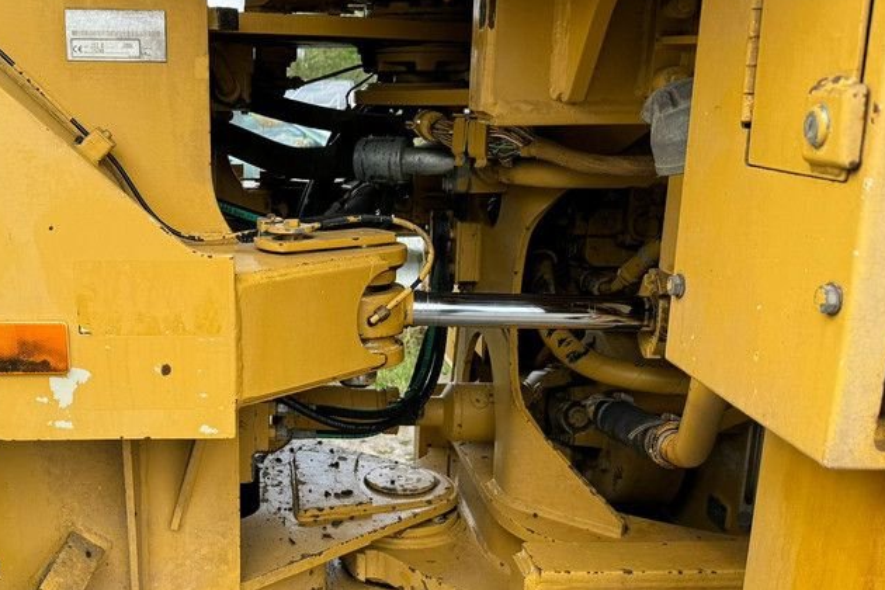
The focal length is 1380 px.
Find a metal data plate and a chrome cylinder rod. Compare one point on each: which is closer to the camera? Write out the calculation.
Metal data plate: pixel (114, 35), depth ≈ 175.8 cm
Chrome cylinder rod: pixel (528, 311), depth ≈ 199.6 cm
Comparison: 175.8 < 199.6
Closer to the camera: metal data plate
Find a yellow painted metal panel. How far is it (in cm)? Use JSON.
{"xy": [809, 25], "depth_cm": 126.8}
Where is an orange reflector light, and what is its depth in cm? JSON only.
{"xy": [17, 349], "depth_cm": 159.1}
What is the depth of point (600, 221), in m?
2.349
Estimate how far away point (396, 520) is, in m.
2.321
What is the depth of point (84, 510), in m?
1.907
